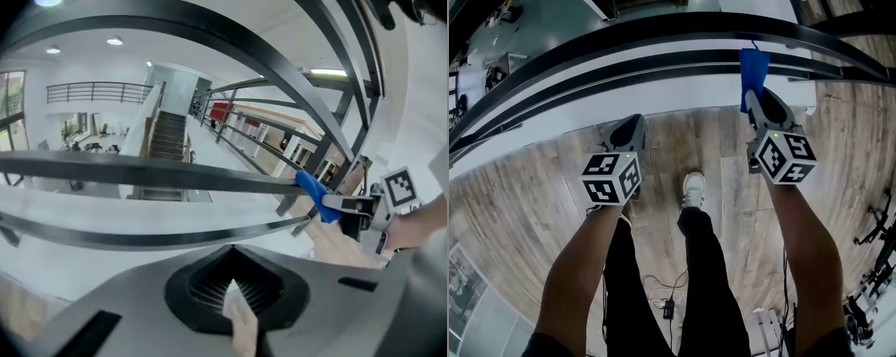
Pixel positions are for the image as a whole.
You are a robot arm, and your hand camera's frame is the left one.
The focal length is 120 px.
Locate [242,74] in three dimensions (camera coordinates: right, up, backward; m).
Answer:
(0.868, 5.073, -4.707)

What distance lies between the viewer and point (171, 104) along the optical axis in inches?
235.97

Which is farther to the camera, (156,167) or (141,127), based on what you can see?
(141,127)

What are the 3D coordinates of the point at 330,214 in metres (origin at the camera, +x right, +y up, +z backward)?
(0.225, -0.074, -0.192)

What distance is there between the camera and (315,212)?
49.9cm

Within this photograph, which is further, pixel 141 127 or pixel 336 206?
pixel 141 127

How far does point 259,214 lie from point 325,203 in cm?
49.9

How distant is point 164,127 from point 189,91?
3.363m

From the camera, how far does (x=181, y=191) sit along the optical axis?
379.3 cm

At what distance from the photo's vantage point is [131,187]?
2.468m

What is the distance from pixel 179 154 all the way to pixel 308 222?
444.5 cm

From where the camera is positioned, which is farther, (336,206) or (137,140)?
(137,140)

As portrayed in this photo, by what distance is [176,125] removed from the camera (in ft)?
15.407

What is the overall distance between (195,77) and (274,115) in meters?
7.154

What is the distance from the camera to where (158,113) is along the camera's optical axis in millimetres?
4474

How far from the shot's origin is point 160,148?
13.244ft

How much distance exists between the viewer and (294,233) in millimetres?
577
